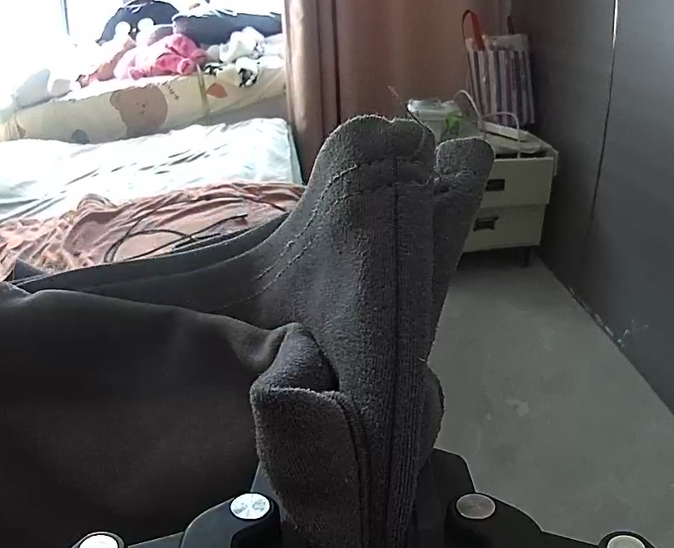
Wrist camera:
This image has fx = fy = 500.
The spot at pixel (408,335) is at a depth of 9 cm.
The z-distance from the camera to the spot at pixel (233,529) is 8 cm.
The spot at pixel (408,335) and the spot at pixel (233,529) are 4 cm apart.
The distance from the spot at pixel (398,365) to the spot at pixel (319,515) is 3 cm.
